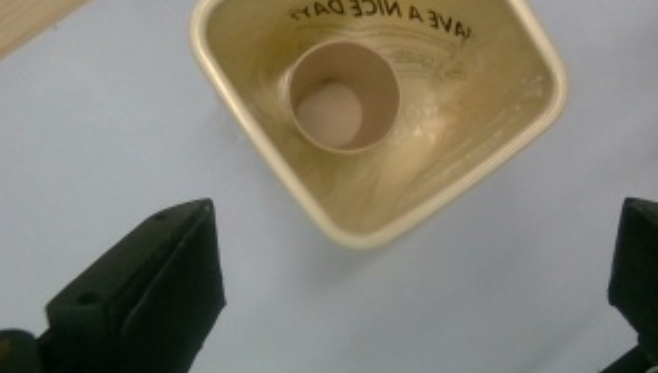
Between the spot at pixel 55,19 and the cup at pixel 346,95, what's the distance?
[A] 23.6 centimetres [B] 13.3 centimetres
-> A
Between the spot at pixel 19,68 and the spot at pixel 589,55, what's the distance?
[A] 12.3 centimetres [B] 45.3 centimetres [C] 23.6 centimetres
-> B
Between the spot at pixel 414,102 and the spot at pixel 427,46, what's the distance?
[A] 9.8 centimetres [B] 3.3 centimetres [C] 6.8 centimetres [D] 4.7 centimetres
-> D
